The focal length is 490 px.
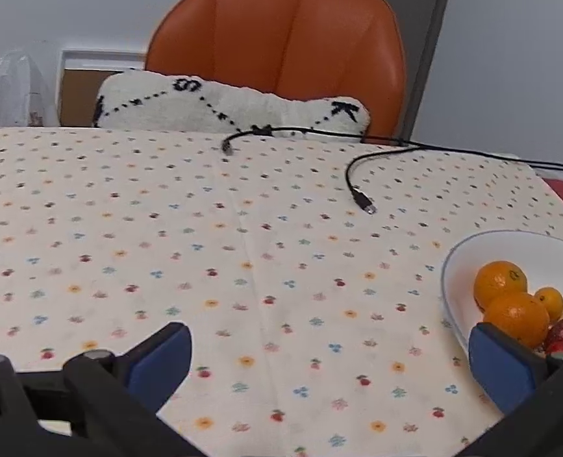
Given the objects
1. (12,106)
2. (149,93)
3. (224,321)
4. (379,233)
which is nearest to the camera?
(224,321)

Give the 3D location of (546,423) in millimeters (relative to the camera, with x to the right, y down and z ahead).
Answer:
(43, 33, 67)

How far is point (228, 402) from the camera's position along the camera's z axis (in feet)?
0.78

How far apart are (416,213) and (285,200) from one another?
12.4 centimetres

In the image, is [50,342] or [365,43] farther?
[365,43]

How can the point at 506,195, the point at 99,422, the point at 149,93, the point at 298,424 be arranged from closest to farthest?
1. the point at 99,422
2. the point at 298,424
3. the point at 506,195
4. the point at 149,93

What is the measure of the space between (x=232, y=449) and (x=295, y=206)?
0.796ft

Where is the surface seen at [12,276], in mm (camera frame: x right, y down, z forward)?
(-181, 32, 287)

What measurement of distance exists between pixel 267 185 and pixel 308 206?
44mm

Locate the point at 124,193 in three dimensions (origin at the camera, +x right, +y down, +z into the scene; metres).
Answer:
(-0.133, -0.028, 0.393)

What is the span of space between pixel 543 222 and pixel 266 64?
609 millimetres

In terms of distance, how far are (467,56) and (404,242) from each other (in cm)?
139.1

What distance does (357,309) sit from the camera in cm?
31.5

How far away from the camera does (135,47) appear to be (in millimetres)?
1575

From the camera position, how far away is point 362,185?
18.66 inches

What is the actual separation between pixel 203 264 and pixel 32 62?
1.43 meters

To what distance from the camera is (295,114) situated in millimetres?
813

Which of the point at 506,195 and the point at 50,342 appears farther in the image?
the point at 506,195

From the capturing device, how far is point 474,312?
30.9cm

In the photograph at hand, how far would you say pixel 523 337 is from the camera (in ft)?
0.86

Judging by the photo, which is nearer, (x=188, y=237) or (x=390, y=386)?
(x=390, y=386)

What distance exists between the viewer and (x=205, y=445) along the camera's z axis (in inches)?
8.44

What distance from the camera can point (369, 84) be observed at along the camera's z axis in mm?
810
